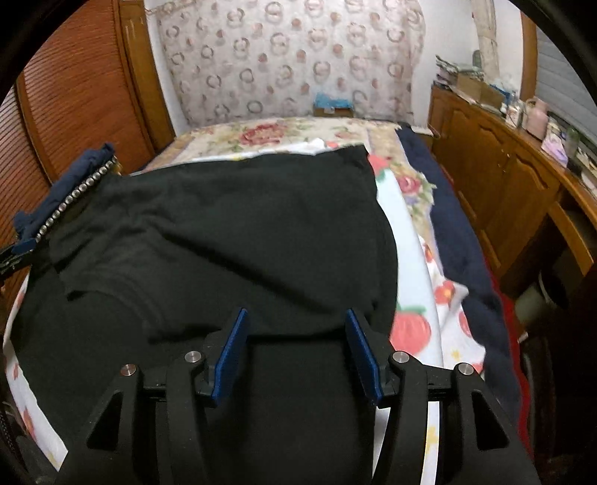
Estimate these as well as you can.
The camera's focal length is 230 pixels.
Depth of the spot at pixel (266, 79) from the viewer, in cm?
It's 159.7 cm away.
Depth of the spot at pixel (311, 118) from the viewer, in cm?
It's 126.7 cm away.
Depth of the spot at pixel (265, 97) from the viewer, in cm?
It's 173.5 cm away.
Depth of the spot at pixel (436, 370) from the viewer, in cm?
It's 6.9 cm away.
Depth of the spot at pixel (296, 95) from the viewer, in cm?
It's 169.9 cm away.
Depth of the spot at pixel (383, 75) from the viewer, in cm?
It's 141.9 cm away.
